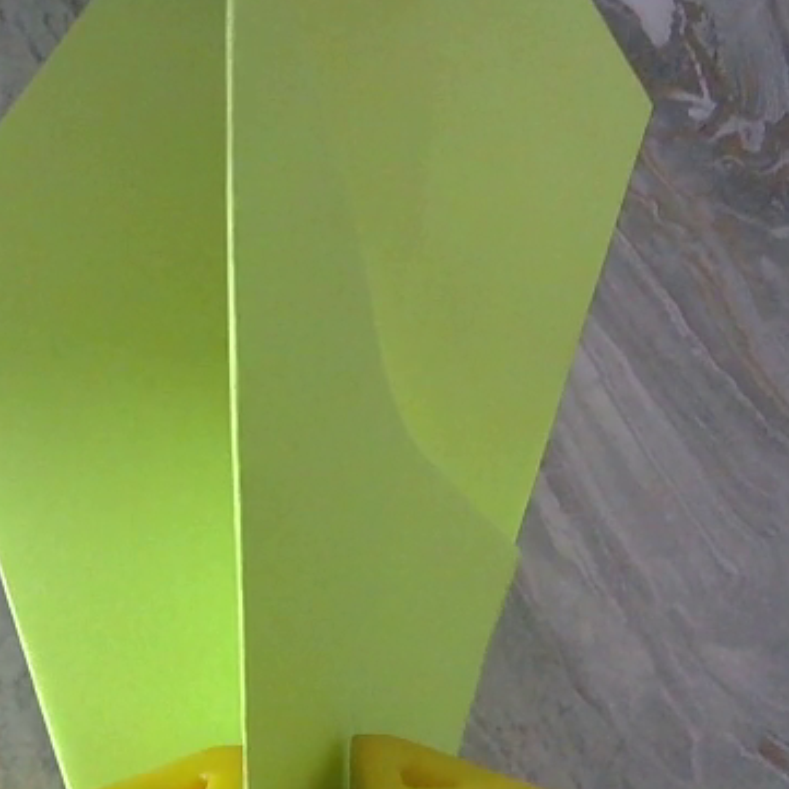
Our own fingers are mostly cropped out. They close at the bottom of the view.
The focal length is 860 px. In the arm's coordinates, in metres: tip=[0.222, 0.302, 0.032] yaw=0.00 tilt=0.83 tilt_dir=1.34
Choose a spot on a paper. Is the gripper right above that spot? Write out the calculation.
Paper: at (258, 274)
Spot straight below the gripper: (307, 783)
Error right in the picture ≈ -0.006 m
Error up in the picture ≈ 0.063 m
Picture right, in the arm's axes = (cos(yaw), sin(yaw)) = (cos(0.00), sin(0.00)) = (1.000, 0.000)
Picture up, in the arm's axes = (-sin(yaw), cos(yaw)) = (0.000, 1.000)
Move = error right · picture right + error up · picture up = -0.006 · (1.000, 0.000) + 0.063 · (0.000, 1.000) = (-0.006, 0.063) m
Goal = tip + move = (0.222, 0.302) + (-0.006, 0.063) = (0.216, 0.365) m
Distance to move = √((-0.006)² + 0.063²) = 0.063 m
Lined up (within 0.02 m)? 0.063 ≥ 0.02, so no
